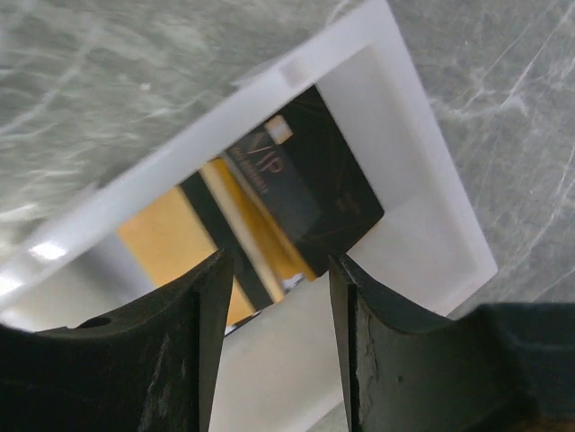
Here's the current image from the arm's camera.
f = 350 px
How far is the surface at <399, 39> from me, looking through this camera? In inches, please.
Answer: about 4.3 in
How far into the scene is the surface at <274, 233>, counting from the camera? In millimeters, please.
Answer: about 181 mm
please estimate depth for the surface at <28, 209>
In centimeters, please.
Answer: about 15.8 cm
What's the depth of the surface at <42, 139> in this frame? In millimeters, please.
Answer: about 152 mm
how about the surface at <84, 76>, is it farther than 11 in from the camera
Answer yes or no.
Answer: no
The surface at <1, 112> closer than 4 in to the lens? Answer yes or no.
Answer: no
